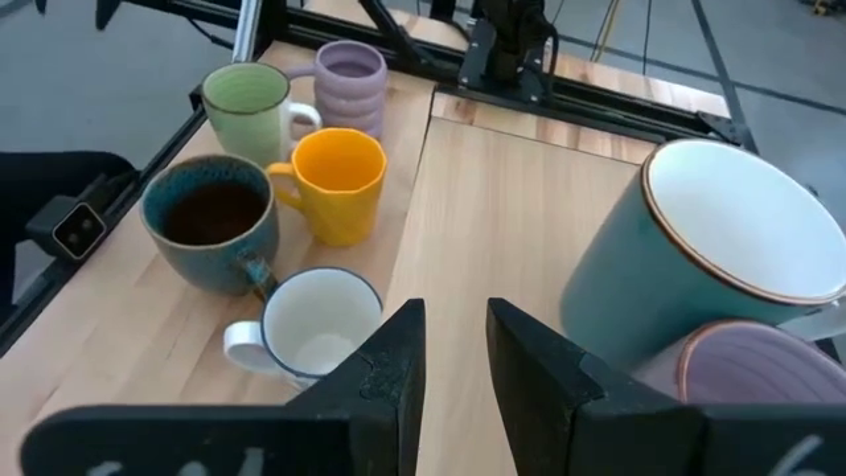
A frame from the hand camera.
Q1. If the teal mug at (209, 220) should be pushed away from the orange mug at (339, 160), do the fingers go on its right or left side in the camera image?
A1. right

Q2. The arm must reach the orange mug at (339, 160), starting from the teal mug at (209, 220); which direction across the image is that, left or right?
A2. right

